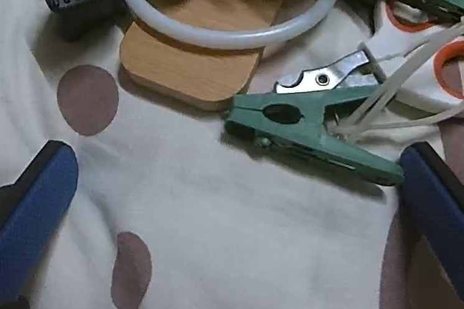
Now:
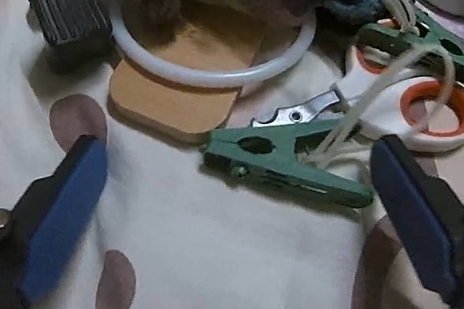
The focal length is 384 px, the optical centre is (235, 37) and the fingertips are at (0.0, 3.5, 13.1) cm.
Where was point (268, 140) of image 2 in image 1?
[295, 108]
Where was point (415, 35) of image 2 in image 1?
out of view
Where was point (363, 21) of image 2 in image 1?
out of view
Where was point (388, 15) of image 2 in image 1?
out of view
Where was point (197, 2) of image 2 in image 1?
out of view
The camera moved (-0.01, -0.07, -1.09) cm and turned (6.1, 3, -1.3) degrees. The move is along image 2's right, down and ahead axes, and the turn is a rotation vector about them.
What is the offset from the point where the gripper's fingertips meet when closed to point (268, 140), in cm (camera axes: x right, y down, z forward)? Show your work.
In image 1: (295, 108)
Lens distortion: too large to triangulate
Estimated depth ≈ 11.3 cm
Right of the camera = (x - centre x) * depth / focal length = (268 - 235) * 11.3 / 384 = 1.0 cm
Down from the camera = (y - centre y) * depth / focal length = (140 - 37) * 11.3 / 384 = 3.0 cm
From the fingertips = (right, down, depth) - fingertips = (1.0, 3.0, 11.3) - (0.0, 3.5, 13.1) = (1.0, -0.5, -1.8) cm
Between the fingers? yes
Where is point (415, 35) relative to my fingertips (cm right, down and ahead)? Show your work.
In image 1: out of view, so can't triangulate
Estimated depth ≈ 14.1 cm
Right of the camera ≈ 7.2 cm
Down from the camera ≈ -0.1 cm
From the fingertips = (right, down, depth) - fingertips = (7.2, -0.1, 14.1) - (0.0, 3.5, 13.1) = (7.2, -3.6, 1.0) cm
Between the fingers? no
